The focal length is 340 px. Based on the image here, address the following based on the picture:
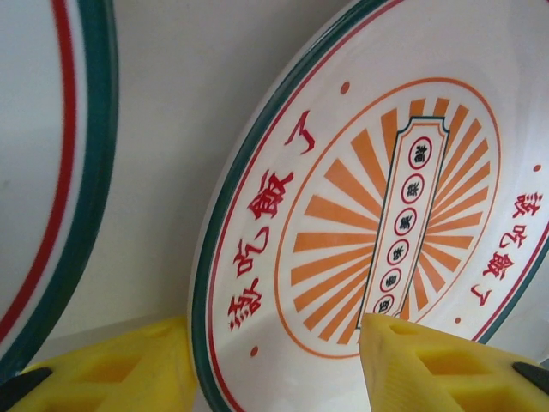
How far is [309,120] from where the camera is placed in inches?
3.25

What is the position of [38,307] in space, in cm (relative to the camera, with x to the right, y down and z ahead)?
(-5.1, 2.2, 7.1)

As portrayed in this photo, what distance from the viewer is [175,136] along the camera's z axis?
0.250 feet

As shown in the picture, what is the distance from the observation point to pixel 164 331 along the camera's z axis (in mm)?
80

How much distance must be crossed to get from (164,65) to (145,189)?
0.089 feet

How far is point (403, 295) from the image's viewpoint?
0.474ft

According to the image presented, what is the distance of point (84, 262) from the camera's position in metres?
0.075

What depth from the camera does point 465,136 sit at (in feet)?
0.401

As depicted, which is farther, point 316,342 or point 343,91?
point 316,342

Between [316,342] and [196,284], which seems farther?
[316,342]

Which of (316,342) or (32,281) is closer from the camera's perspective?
(32,281)

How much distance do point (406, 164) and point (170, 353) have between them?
0.090 meters

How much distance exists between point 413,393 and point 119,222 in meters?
0.069

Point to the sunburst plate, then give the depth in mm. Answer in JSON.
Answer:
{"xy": [386, 215], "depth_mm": 118}

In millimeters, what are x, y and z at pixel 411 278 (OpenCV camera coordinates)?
(58, 31, 143)

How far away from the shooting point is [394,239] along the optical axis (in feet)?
0.412

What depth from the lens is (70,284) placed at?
0.245 ft

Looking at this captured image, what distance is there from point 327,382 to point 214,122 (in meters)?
0.116
